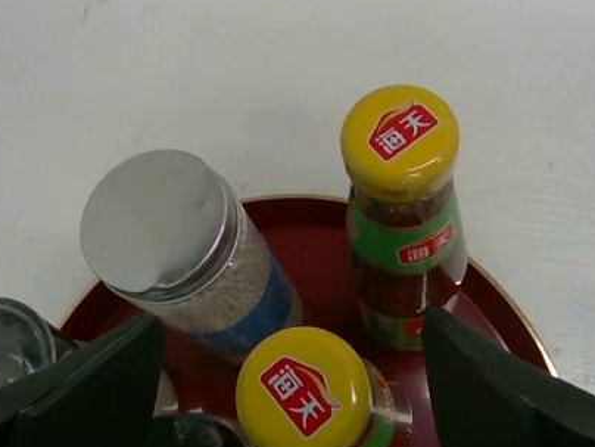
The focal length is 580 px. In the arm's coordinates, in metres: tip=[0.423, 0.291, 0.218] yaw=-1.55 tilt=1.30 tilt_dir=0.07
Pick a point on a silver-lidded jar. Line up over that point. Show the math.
Silver-lidded jar: pixel (171, 241)
Spot straight below the gripper: (291, 325)
Offset right in the image ≈ -0.050 m
Offset up in the image ≈ 0.044 m
Image right, in the arm's axes = (cos(yaw), sin(yaw)) = (cos(-1.55), sin(-1.55)) = (0.021, -1.000)
Image up, in the arm's axes = (-sin(yaw), cos(yaw)) = (1.000, 0.021)
Move = offset right × image right + offset up × image up = -0.050 × (0.021, -1.000) + 0.044 × (1.000, 0.021) = (0.043, 0.051) m
Target = tip + move = (0.423, 0.291) + (0.043, 0.051) = (0.466, 0.342) m
Length of the move = √(0.043² + 0.051²) = 0.067 m
Lined up already (within 0.02 m)? 0.067 ≥ 0.02, so no
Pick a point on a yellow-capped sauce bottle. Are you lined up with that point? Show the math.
Yellow-capped sauce bottle: pixel (315, 406)
Spot straight below the gripper: (291, 325)
Offset right in the image ≈ 0.007 m
Offset up in the image ≈ -0.021 m
Image right, in the arm's axes = (cos(yaw), sin(yaw)) = (cos(-1.55), sin(-1.55)) = (0.021, -1.000)
Image up, in the arm's axes = (-sin(yaw), cos(yaw)) = (1.000, 0.021)
Move = offset right × image right + offset up × image up = 0.007 × (0.021, -1.000) + (-0.021) × (1.000, 0.021) = (-0.021, -0.007) m
Target = tip + move = (0.423, 0.291) + (-0.021, -0.007) = (0.402, 0.284) m
Length of the move = √((-0.021)² + (-0.007)²) = 0.022 m
Lined up (within 0.02 m)? 0.022 ≥ 0.02, so no
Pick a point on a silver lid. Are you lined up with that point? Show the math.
Silver lid: pixel (155, 216)
Spot straight below the gripper: (291, 325)
Offset right in the image ≈ -0.057 m
Offset up in the image ≈ 0.054 m
Image right, in the arm's axes = (cos(yaw), sin(yaw)) = (cos(-1.55), sin(-1.55)) = (0.021, -1.000)
Image up, in the arm's axes = (-sin(yaw), cos(yaw)) = (1.000, 0.021)
Move = offset right × image right + offset up × image up = -0.057 × (0.021, -1.000) + 0.054 × (1.000, 0.021) = (0.053, 0.058) m
Target = tip + move = (0.423, 0.291) + (0.053, 0.058) = (0.476, 0.349) m
Length of the move = √(0.053² + 0.058²) = 0.079 m
Lined up (within 0.02 m)? 0.079 ≥ 0.02, so no
